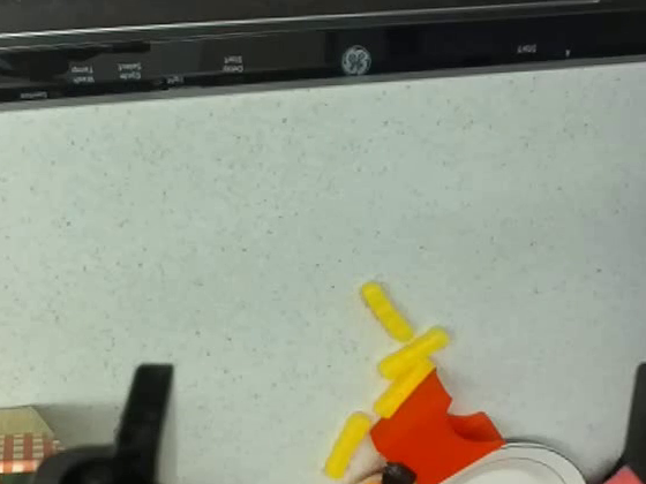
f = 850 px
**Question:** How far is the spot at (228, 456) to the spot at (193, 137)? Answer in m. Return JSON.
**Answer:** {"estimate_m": 0.242}

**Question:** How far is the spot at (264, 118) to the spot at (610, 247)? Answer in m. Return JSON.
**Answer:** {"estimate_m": 0.286}

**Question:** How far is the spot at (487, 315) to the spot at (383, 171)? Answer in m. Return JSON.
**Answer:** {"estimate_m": 0.146}

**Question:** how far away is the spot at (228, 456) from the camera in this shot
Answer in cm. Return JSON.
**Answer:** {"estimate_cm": 61.3}

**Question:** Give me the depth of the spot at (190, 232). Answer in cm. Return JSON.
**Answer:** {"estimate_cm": 54.1}

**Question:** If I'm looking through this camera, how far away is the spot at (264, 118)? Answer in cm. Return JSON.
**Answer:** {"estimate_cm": 52.9}

